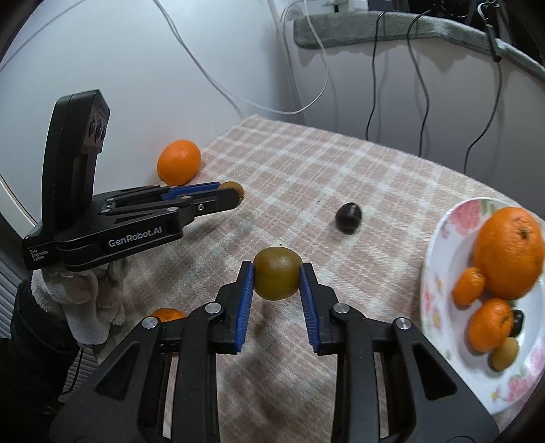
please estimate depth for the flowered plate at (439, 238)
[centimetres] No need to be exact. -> 11
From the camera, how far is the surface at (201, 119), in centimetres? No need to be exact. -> 34
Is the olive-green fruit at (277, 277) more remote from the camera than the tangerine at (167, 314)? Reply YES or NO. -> NO
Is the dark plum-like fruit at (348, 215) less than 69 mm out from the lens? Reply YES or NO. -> NO
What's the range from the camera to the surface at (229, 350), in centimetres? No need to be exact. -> 6
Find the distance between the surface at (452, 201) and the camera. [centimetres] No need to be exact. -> 16
